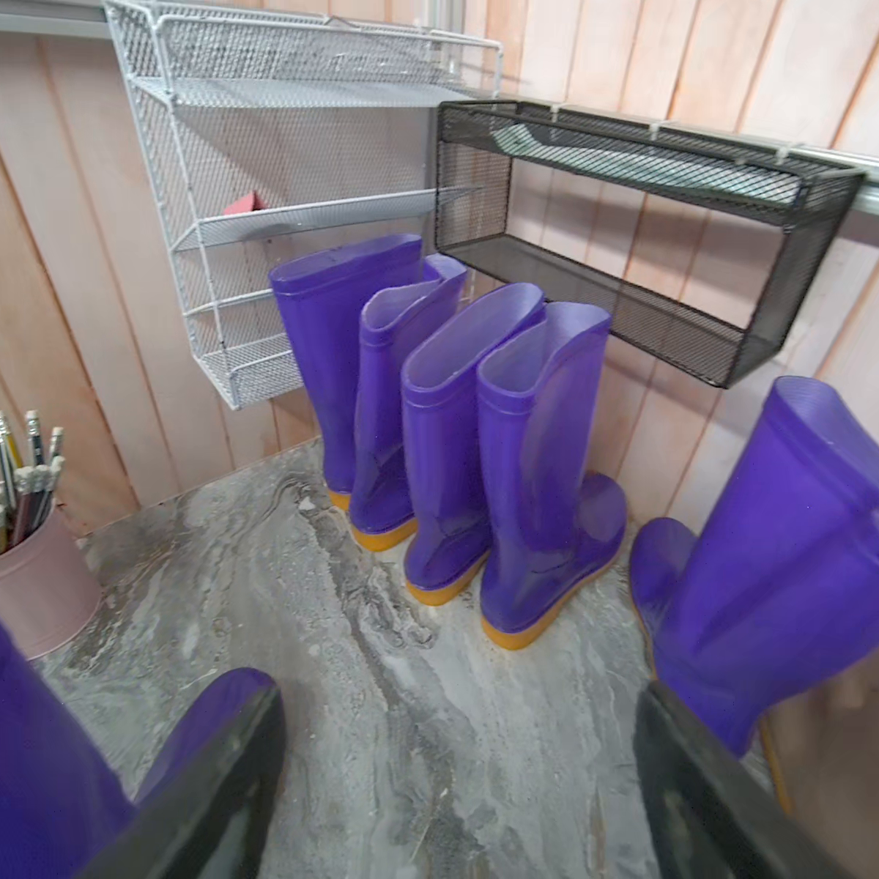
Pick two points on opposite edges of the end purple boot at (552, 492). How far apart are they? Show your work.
Physical size ~ 27.7 cm
Opposite edges: (550, 304), (554, 618)
Apparent size = sqrt((554 - 550)**2 + (618 - 304)**2) = 314 px
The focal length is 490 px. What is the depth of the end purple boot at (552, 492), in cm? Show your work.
Depth = focal length * physical size / apparent size = 490 * 27.7 / 314 = 43.2 cm
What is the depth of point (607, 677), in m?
0.45
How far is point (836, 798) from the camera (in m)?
0.33
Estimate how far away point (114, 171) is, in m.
0.47
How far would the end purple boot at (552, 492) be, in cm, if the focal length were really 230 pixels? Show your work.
Depth = focal length * physical size / apparent size = 230 * 27.7 / 314 = 20.3 cm
